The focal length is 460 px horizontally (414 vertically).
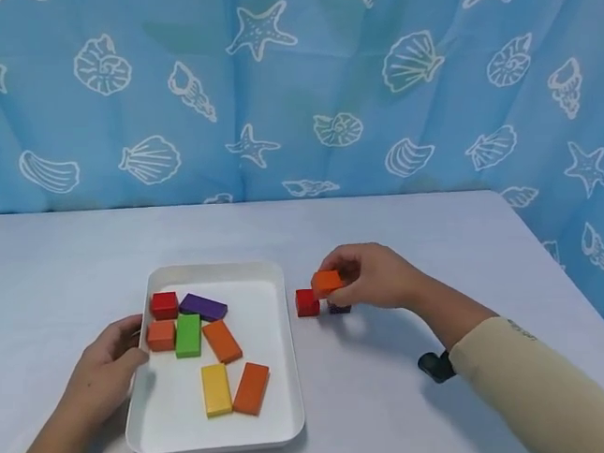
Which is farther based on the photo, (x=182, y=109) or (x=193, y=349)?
(x=182, y=109)

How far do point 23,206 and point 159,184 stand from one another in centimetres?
23.0

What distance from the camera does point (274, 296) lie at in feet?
2.158

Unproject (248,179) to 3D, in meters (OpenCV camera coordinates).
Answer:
(-0.093, -0.091, 0.798)

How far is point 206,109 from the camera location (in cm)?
67.5

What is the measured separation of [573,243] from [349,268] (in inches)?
18.25

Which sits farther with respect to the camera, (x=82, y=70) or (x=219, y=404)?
(x=82, y=70)

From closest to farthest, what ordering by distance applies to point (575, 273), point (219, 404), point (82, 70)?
point (219, 404) → point (82, 70) → point (575, 273)

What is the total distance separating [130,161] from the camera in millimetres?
725

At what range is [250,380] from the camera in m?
0.566

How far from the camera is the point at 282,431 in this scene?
1.734 feet

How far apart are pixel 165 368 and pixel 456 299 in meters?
0.355

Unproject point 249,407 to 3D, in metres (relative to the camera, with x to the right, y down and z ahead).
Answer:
(-0.061, 0.230, 0.543)

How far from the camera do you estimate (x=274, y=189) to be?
81.8 cm

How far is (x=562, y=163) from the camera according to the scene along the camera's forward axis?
834 mm

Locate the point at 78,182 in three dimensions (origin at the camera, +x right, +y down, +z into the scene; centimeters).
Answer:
(-36.0, -7.9, 73.1)

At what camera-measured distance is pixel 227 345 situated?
594 mm

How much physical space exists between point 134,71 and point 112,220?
0.298 m

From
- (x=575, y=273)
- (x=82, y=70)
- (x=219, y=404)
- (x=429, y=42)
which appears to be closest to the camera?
(x=219, y=404)

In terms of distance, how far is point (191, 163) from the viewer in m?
0.759

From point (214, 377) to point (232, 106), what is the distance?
40.9 centimetres

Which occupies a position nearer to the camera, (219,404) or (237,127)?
(219,404)

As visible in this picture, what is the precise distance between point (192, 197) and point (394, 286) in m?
0.426
